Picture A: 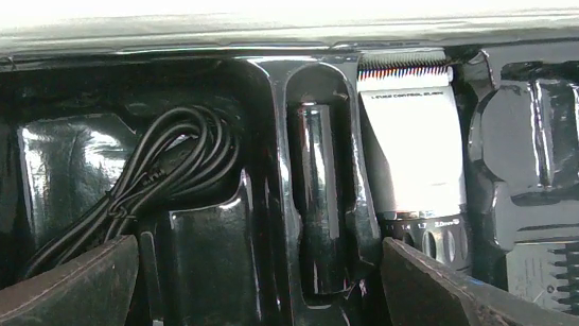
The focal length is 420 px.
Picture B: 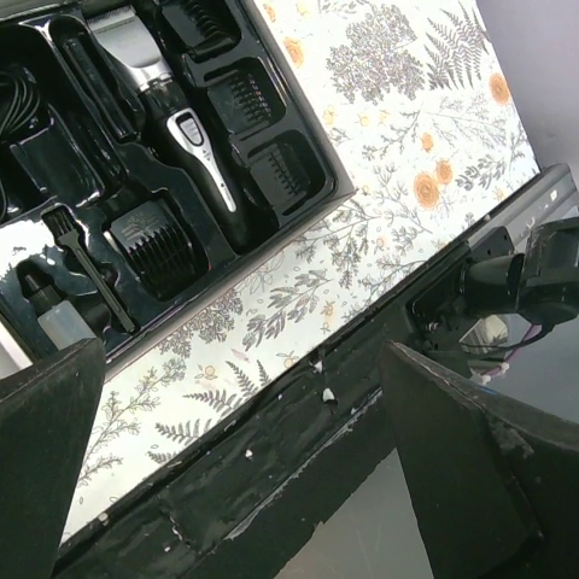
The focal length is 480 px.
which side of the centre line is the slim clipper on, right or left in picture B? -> left
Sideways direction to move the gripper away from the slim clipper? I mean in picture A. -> left
